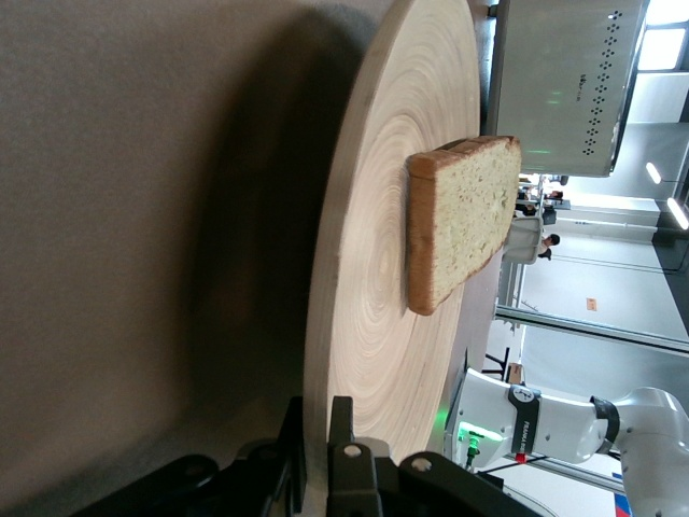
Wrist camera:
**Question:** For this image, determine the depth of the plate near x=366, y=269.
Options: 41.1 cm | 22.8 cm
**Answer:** 22.8 cm

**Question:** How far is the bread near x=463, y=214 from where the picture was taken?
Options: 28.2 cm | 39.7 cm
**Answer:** 28.2 cm

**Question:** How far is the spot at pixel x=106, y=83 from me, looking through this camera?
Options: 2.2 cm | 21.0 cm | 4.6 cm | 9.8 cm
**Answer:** 9.8 cm

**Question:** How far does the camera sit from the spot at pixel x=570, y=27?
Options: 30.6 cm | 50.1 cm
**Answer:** 50.1 cm

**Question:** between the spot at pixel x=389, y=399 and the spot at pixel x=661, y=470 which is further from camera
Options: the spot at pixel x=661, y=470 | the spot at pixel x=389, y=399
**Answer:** the spot at pixel x=661, y=470

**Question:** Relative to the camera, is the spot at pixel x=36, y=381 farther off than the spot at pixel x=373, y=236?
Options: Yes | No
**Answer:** No

